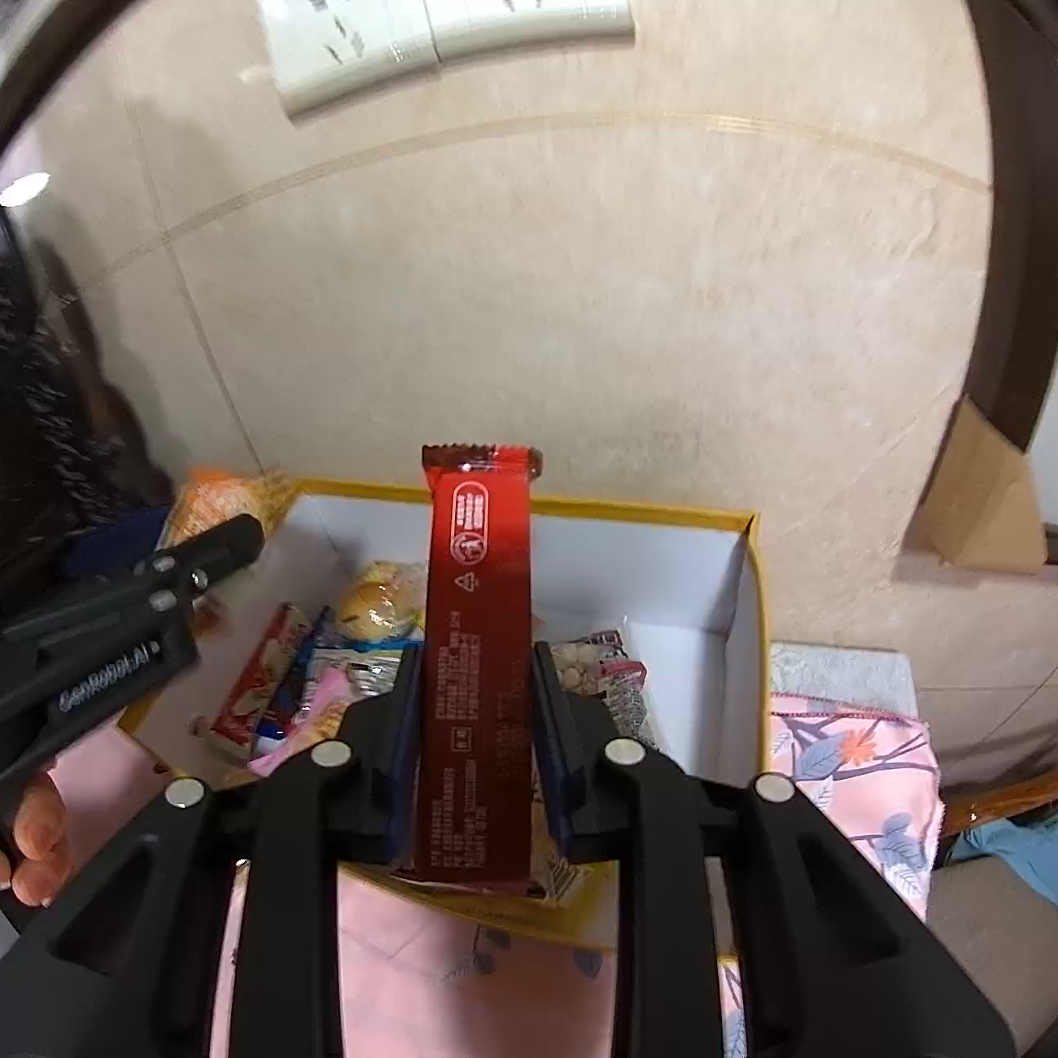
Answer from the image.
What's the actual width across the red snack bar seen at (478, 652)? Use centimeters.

2.4 centimeters

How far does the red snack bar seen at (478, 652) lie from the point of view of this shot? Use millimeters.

116 millimeters

